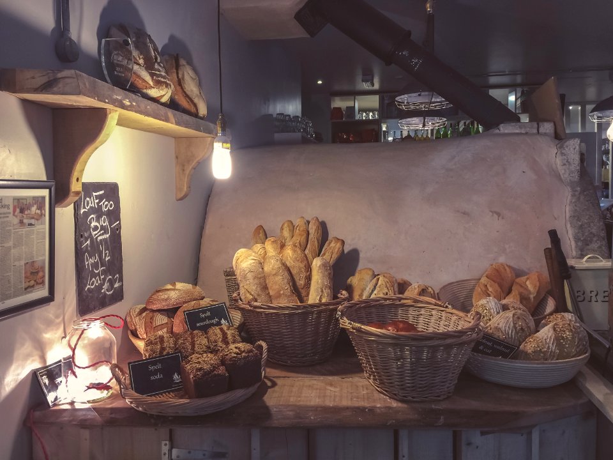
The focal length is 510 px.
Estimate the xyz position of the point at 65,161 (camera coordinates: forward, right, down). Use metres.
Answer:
(1.41, -0.67, -0.19)

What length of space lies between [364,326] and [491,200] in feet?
4.34

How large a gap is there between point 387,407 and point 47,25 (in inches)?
54.9

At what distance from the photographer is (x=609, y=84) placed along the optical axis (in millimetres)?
7625

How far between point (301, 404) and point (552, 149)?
1.86 meters

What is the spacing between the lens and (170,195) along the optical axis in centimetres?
224

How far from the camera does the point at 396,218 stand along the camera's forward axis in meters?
2.45

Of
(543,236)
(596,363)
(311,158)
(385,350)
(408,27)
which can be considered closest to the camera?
(385,350)

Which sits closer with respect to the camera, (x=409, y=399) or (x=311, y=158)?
(x=409, y=399)

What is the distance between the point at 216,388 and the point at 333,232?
49.3 inches

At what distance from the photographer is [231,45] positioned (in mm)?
3096

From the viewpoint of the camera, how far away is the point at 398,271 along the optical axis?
7.72 ft

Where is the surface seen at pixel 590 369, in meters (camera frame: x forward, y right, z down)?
(1.60, 0.89, 0.44)

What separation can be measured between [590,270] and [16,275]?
6.45 ft

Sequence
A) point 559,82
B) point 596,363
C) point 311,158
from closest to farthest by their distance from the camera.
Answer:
point 596,363
point 311,158
point 559,82

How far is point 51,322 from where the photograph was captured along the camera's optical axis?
4.68 feet

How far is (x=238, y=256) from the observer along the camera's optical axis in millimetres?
2068

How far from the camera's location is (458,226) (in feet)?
7.84

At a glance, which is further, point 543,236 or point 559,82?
point 559,82

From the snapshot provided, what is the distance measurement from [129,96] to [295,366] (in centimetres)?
100

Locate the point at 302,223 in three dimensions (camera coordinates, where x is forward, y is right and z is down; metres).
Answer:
(2.42, -0.02, -0.03)

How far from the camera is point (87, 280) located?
1.60m

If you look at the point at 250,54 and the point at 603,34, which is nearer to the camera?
the point at 250,54
